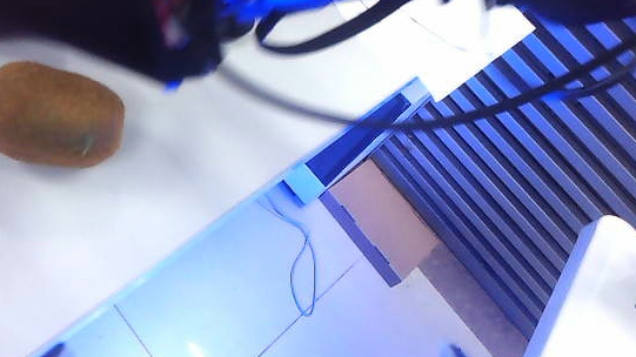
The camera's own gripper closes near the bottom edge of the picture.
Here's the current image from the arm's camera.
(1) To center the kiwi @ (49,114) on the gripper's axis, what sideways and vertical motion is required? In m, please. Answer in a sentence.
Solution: The gripper should go 0.116 meters to the left and 0.036 meters down.
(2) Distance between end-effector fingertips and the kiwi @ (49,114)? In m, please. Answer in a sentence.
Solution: The gap between the jaw tips and the kiwi @ (49,114) is about 0.205 meters.
